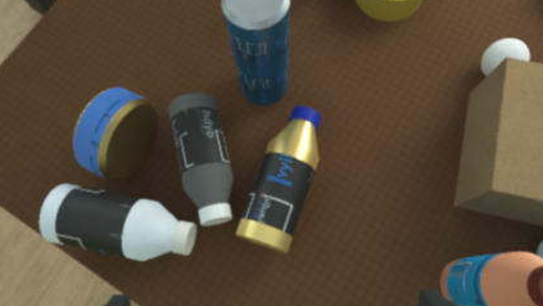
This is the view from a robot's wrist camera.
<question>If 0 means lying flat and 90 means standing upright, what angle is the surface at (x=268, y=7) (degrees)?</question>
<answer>0</answer>
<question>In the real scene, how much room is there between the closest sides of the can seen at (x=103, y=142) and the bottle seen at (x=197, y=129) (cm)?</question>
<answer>1.2</answer>
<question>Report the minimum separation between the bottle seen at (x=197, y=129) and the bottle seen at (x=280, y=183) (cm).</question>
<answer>0.9</answer>
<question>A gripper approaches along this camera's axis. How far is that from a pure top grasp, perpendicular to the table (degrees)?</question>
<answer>19</answer>
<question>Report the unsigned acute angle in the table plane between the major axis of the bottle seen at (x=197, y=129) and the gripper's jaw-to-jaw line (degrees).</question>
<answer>77</answer>
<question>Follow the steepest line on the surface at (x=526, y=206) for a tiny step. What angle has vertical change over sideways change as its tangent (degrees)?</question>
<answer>90</answer>
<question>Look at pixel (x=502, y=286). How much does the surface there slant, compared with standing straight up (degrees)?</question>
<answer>27</answer>
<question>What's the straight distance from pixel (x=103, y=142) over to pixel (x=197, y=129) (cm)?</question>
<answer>8.2</answer>
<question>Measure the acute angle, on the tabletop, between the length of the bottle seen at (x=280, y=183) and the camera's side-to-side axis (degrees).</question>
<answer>71</answer>
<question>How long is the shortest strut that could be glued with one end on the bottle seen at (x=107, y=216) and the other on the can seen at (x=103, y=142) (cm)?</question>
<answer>1.1</answer>
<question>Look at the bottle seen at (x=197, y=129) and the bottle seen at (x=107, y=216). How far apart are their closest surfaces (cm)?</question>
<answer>0.5</answer>
